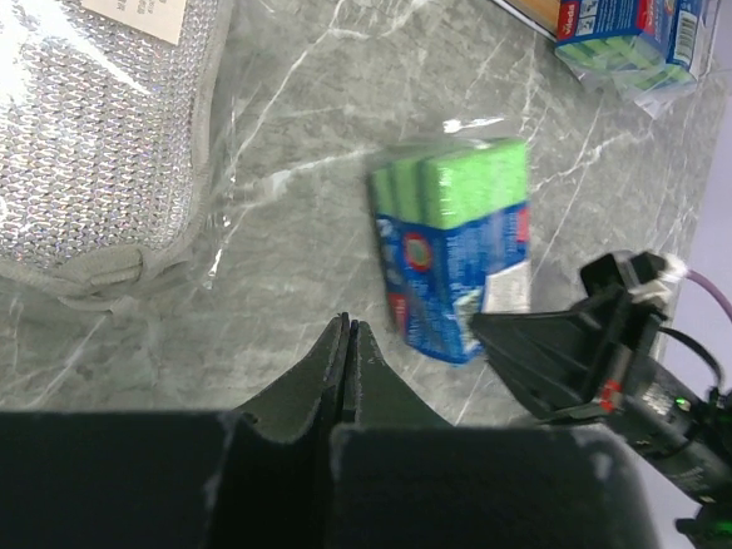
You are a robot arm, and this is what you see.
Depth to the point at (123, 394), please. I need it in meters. 0.237
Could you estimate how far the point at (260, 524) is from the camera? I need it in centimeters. 4.8
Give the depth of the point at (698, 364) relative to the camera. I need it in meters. 0.722
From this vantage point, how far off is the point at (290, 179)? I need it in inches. 11.0
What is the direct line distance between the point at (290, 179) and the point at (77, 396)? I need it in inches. 6.0
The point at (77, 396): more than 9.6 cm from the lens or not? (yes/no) Yes
